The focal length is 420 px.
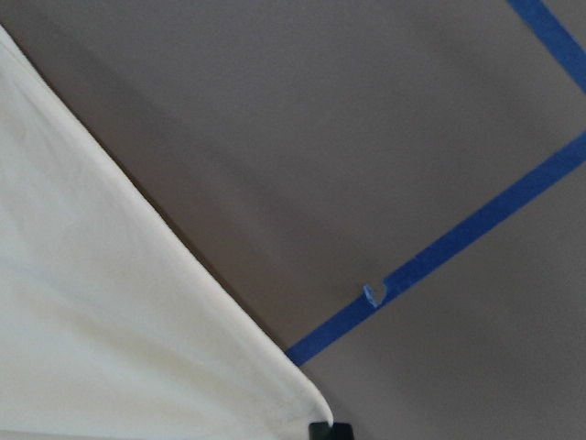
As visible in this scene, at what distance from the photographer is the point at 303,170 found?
0.20 m

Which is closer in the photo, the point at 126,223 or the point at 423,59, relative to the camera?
the point at 423,59

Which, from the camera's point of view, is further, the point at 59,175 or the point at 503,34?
the point at 59,175

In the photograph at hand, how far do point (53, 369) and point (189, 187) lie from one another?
12.0 centimetres

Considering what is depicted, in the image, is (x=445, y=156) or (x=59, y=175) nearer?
(x=445, y=156)

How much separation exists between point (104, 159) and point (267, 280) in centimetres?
10.3

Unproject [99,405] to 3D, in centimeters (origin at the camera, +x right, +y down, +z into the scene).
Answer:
(-9.8, 9.4, 21.2)

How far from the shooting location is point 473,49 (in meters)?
0.18

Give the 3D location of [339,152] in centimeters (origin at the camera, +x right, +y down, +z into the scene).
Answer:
(2.1, -3.1, 19.6)

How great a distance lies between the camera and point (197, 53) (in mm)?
205

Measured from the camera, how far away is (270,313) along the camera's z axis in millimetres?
207

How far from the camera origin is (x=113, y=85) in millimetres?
214

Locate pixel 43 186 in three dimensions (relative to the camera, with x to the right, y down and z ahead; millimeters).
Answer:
(-131, -17, 222)

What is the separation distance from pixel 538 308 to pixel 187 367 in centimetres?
15.9

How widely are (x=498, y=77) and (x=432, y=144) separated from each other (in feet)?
0.13

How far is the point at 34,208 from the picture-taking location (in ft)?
0.73

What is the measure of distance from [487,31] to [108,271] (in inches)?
8.17

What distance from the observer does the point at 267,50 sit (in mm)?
199

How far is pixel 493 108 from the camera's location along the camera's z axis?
18.2 cm

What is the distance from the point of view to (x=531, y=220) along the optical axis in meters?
0.18

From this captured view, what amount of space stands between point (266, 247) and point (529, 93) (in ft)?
0.44
